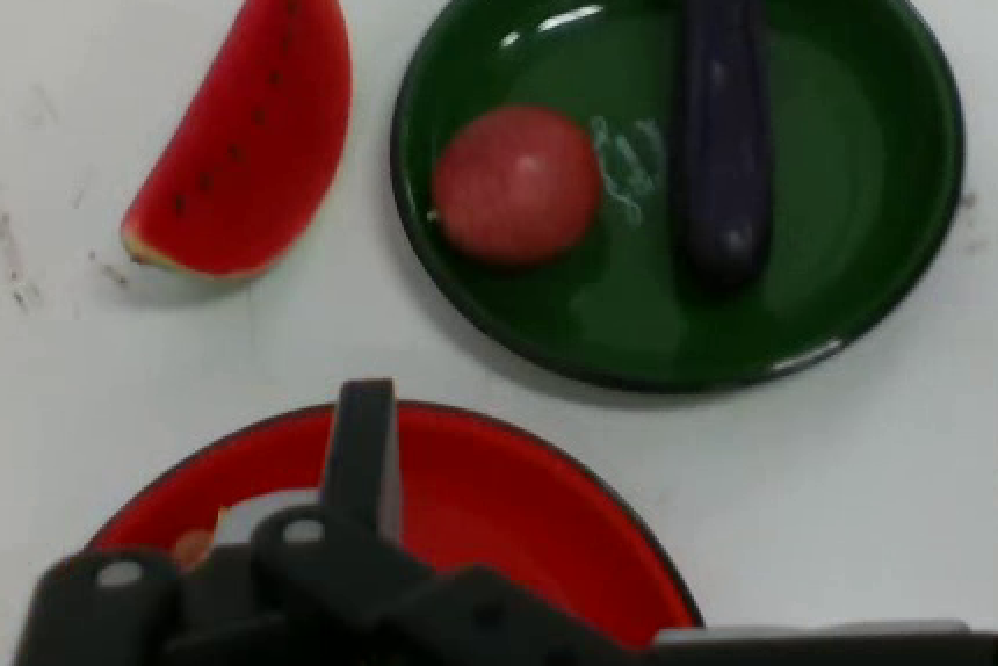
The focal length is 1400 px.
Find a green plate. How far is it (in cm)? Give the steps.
Pixel: (869, 189)
Endpoints: (391, 149), (962, 149)
Size in the image = 962 − 391 = 571 px
Physical size ≈ 22.0 cm
Depth = focal length × physical size ÷ size in the image = 1400 × 22.0 ÷ 571 = 53.9 cm
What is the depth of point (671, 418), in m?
0.52
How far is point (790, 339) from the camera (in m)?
0.53
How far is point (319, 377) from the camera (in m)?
0.55
